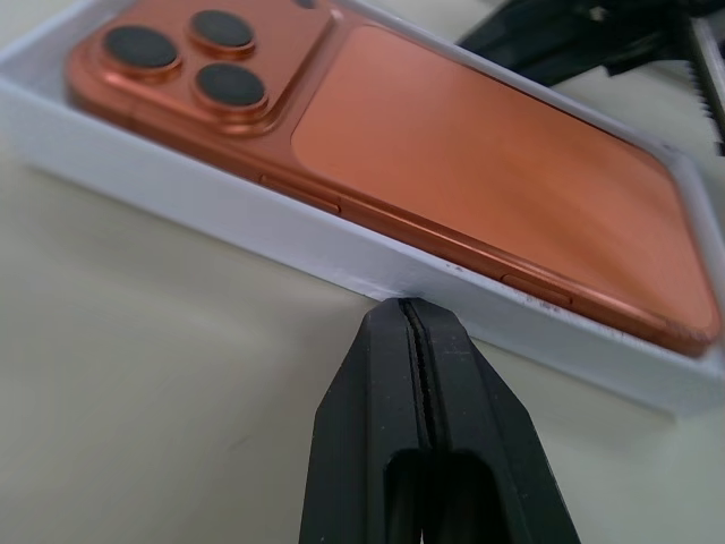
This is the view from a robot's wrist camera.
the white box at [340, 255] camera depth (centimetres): 9.1
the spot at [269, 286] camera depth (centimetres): 9.5
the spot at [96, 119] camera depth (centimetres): 8.3
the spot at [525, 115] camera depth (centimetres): 13.7
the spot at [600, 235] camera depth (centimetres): 11.0
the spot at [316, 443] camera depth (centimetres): 6.0
